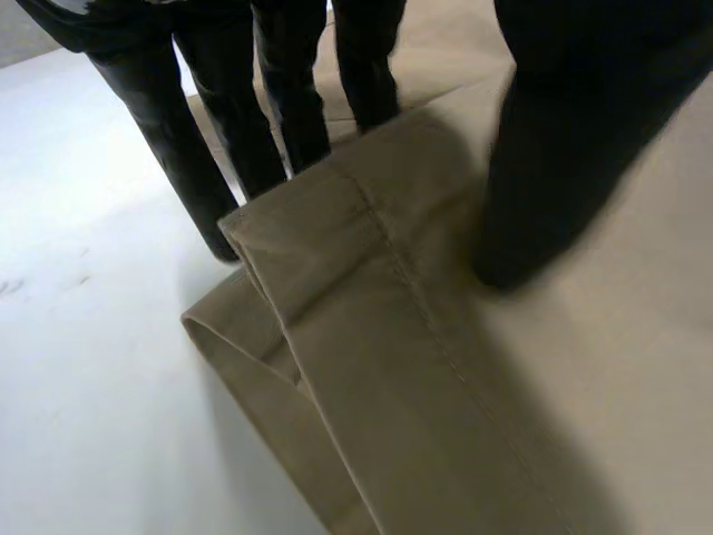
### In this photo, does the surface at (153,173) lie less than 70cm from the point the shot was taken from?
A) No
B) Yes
B

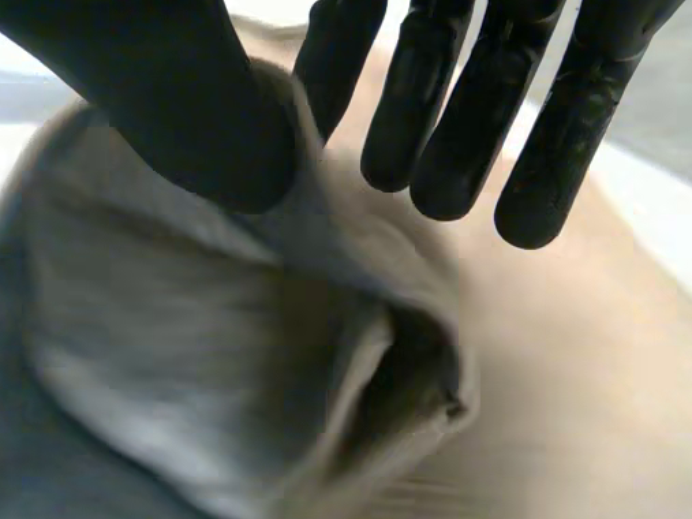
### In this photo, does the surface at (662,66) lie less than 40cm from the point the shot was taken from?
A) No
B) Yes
A

